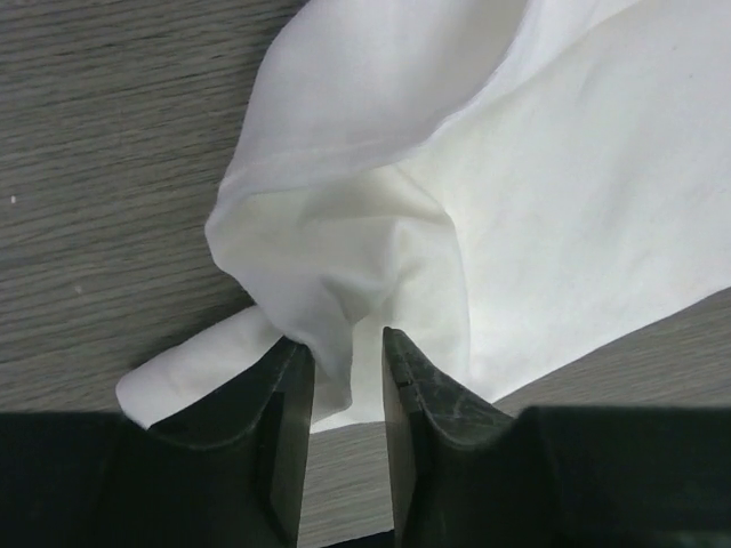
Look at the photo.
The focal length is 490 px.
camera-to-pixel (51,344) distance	0.150 m
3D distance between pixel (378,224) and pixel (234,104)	0.050 m
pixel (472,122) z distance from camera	0.133 m
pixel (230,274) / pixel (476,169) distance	0.076 m
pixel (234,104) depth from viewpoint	0.129 m
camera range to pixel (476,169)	0.141 m
